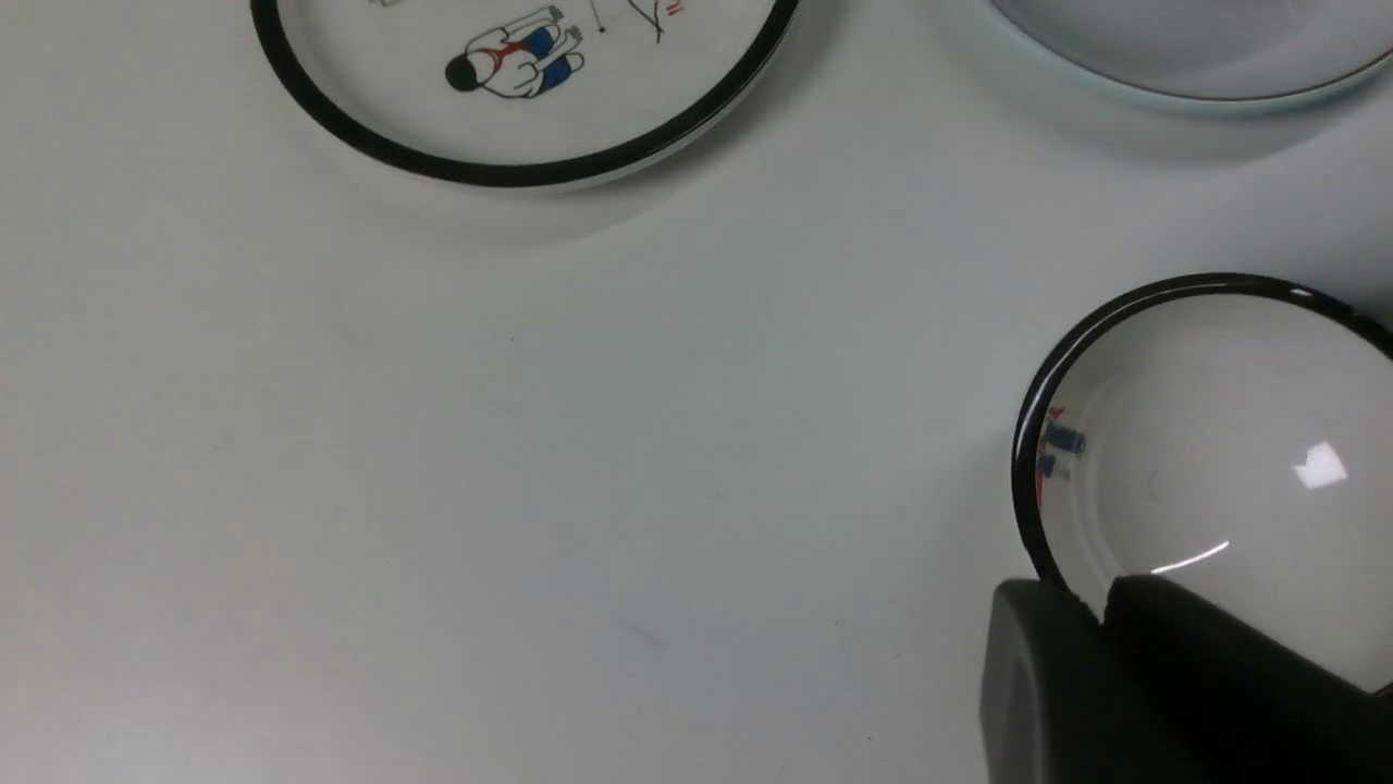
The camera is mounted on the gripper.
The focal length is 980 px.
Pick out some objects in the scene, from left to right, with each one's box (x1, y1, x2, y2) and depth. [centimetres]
- white plate: [251, 0, 799, 187], 33.5 cm
- white plate: [991, 0, 1393, 111], 32.9 cm
- white bowl: [1012, 274, 1393, 690], 28.6 cm

